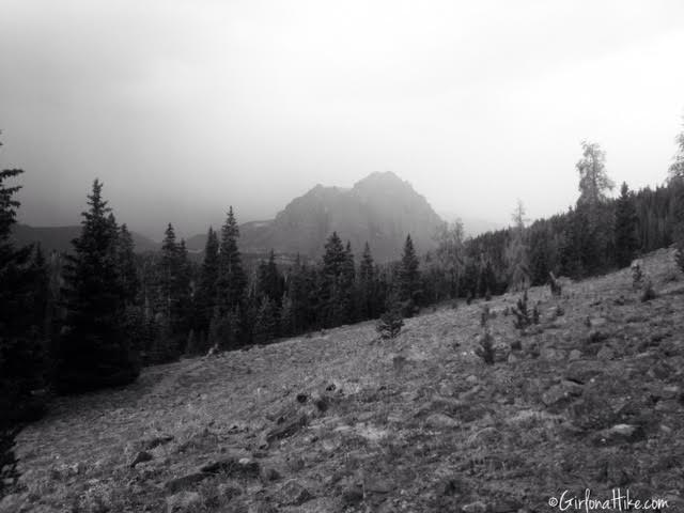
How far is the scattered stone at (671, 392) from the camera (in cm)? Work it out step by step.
Edges: (661, 391), (683, 393)
Real size ≈ 40.8 cm
Size in pixels = √((683 - 661)² + (393 - 391)²) = 22 px
Focal length ≈ 420 px
Distance from the camera = focal length · real size / size in pixels = 420 · 40.8 / 22 = 778.9 cm
